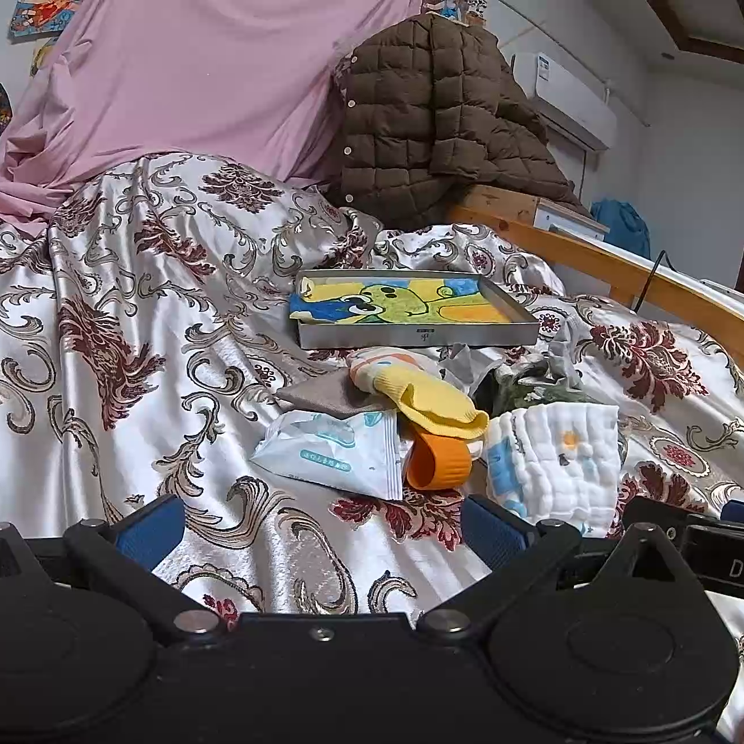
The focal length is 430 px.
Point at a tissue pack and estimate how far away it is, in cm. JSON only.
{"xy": [335, 452], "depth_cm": 28.0}
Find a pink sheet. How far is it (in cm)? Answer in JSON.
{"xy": [204, 86], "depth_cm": 88.8}
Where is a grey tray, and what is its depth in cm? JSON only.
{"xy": [415, 333], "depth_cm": 55.5}
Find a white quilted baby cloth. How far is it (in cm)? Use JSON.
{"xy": [555, 464], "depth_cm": 28.8}
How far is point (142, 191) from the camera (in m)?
0.622
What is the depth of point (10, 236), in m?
0.570
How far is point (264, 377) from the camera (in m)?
0.435
